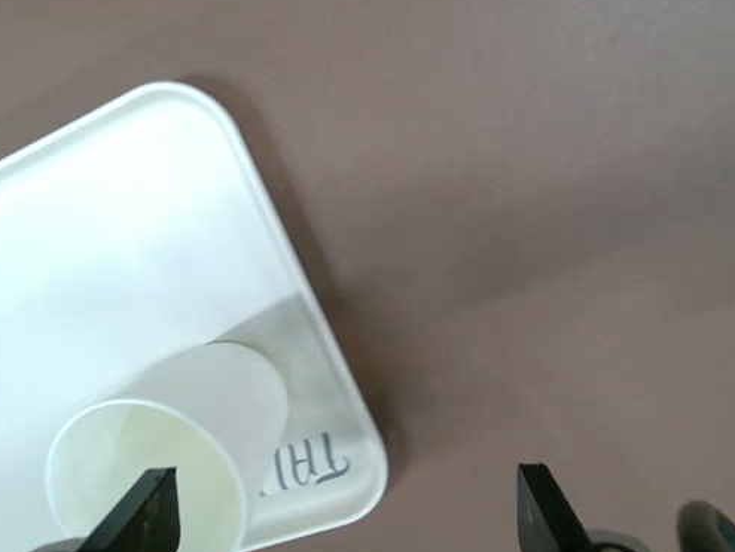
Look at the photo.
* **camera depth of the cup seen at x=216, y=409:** 215 mm
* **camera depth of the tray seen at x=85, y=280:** 282 mm
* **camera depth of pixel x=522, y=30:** 224 mm
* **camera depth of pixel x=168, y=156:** 258 mm
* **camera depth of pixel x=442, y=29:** 229 mm
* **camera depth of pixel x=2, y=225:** 282 mm
